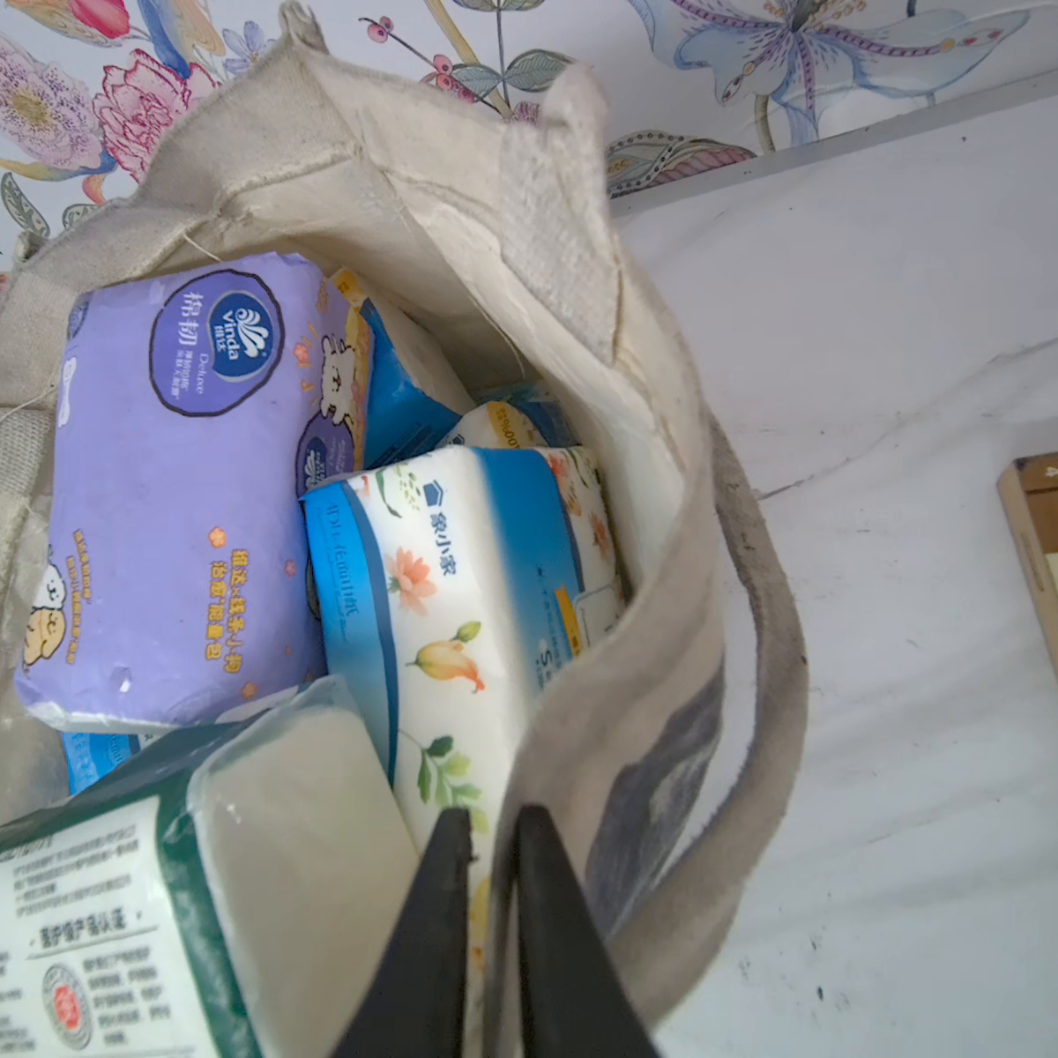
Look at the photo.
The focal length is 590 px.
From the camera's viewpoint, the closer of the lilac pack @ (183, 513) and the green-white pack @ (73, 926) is the green-white pack.
